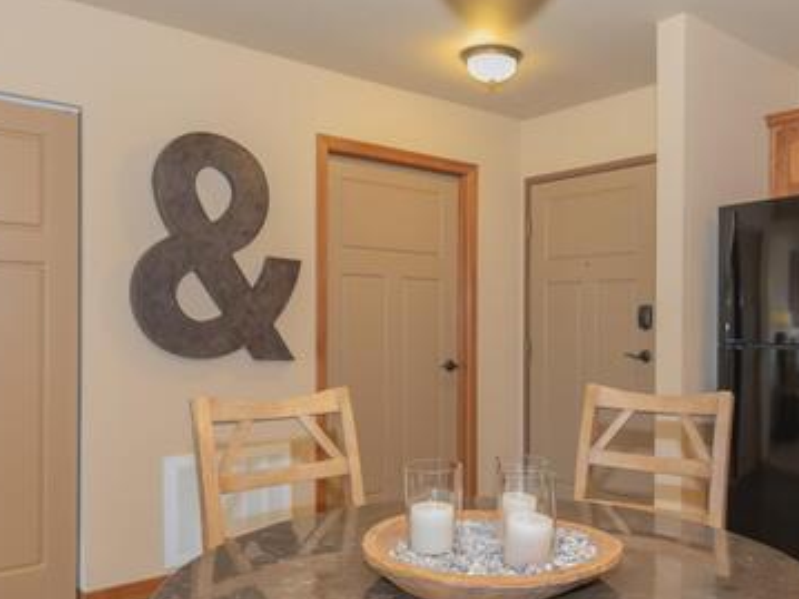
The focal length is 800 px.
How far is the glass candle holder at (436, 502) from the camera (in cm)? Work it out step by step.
Opposite edges: (432, 459), (432, 557)
Real span: about 15.8 cm
Span in the image = 557 - 459 = 98 px
Distance from the camera = focal length * real span / span in the image = 800 * 15.8 / 98 = 129.0 cm
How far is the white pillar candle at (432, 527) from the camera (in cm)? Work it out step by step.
Opposite edges: (432, 499), (432, 555)
Real span: about 8.8 cm
Span in the image = 555 - 499 = 56 px
Distance from the camera = focal length * real span / span in the image = 800 * 8.8 / 56 = 125.7 cm
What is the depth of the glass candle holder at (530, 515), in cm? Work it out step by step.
Opposite edges: (524, 460), (526, 570)
Real span: about 16.8 cm
Span in the image = sqrt((526 - 524)^2 + (570 - 460)^2) = 110 px
Distance from the camera = focal length * real span / span in the image = 800 * 16.8 / 110 = 122.2 cm
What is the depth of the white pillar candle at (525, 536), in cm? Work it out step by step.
Opposite edges: (524, 509), (524, 569)
Real span: about 9.0 cm
Span in the image = 569 - 509 = 60 px
Distance from the camera = focal length * real span / span in the image = 800 * 9.0 / 60 = 120.0 cm
